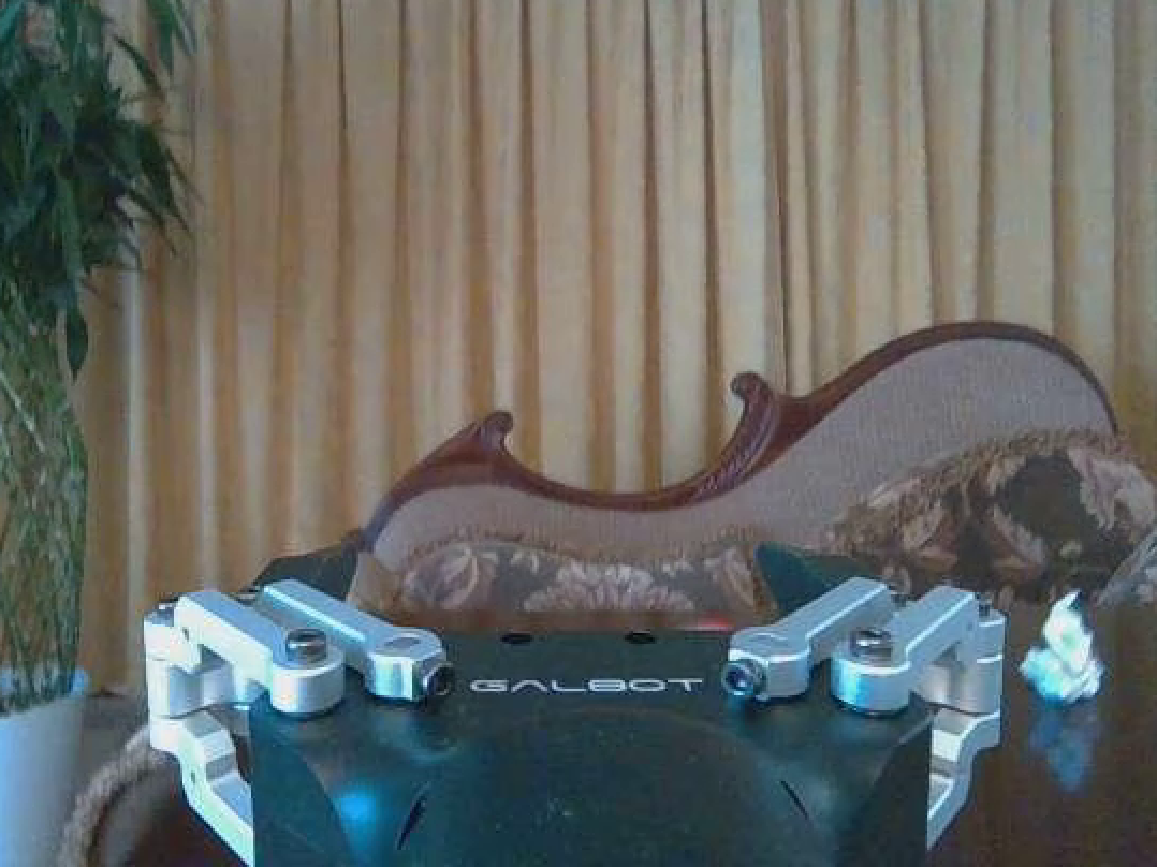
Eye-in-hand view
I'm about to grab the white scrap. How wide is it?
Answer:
1.7 inches
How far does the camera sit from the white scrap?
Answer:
19.8 inches
